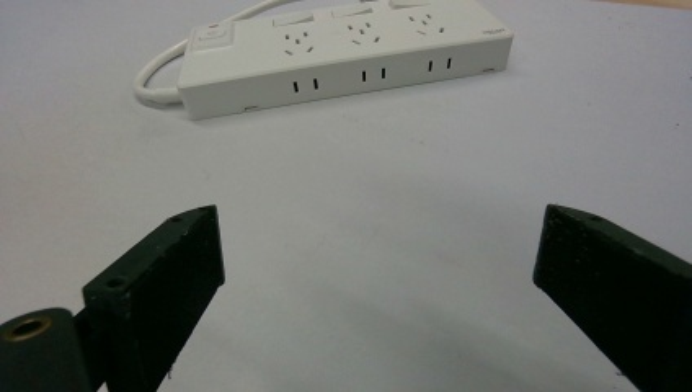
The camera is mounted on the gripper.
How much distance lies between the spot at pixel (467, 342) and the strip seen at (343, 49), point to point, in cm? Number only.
18.0
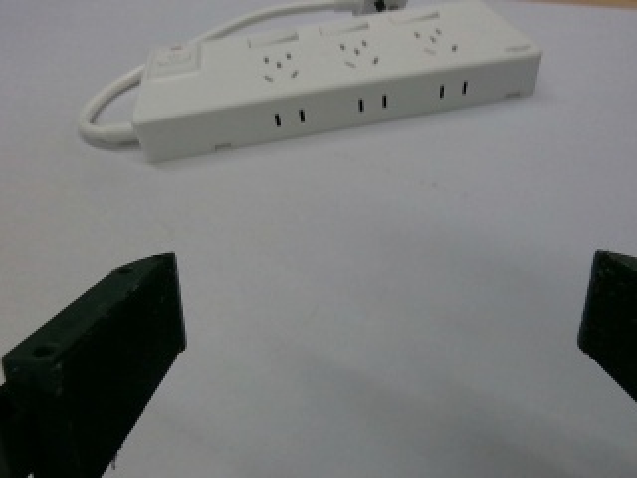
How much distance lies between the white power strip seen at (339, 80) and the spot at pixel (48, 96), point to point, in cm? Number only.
20.6
